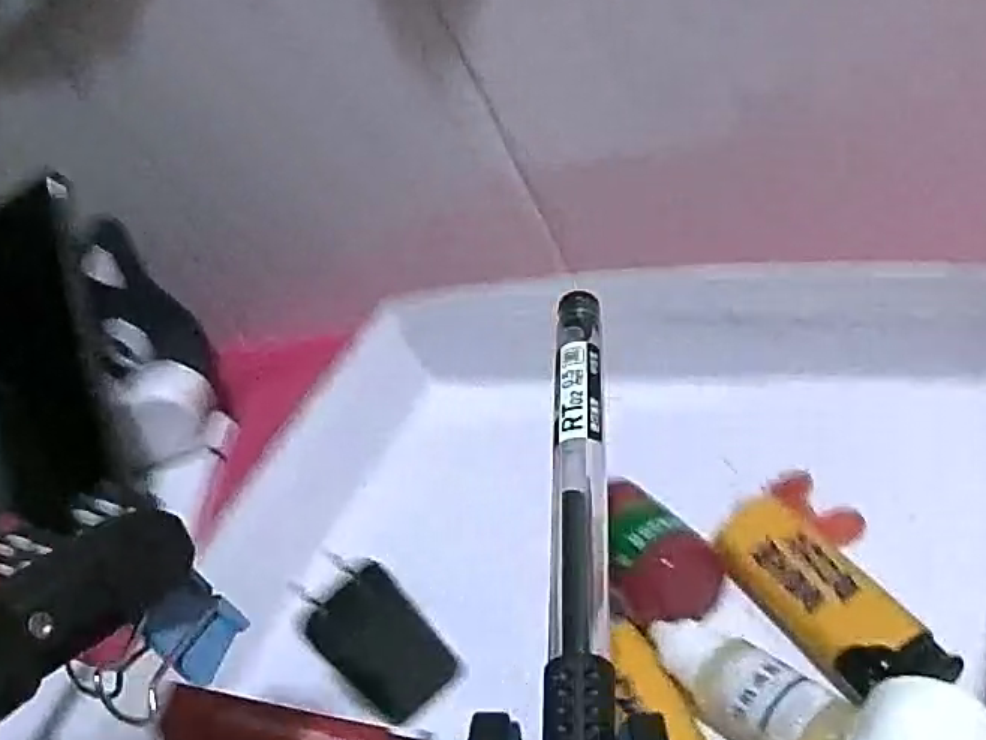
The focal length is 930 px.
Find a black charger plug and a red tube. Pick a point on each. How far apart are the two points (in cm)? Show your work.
Black charger plug: at (379, 632), depth ≈ 24.7 cm
Red tube: at (289, 737), depth ≈ 24.0 cm
Difference across the image ≈ 3.8 cm
Depth difference = 24.7 − 24.0 = 0.7 cm
Distance = √(difference across the image² + depth difference²) = √(3.8² + 0.7²) = 3.9 cm
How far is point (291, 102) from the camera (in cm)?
34.6
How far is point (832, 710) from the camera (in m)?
0.198
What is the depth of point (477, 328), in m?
0.350
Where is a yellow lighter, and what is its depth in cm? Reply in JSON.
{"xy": [821, 595], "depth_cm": 22.6}
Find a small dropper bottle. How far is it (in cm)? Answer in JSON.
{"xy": [760, 692], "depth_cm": 20.8}
